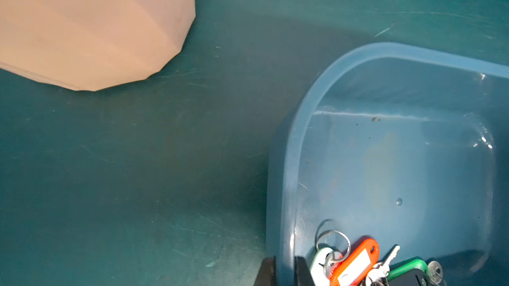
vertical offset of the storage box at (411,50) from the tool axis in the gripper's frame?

Up by 7.4 centimeters

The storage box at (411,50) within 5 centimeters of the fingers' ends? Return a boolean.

False

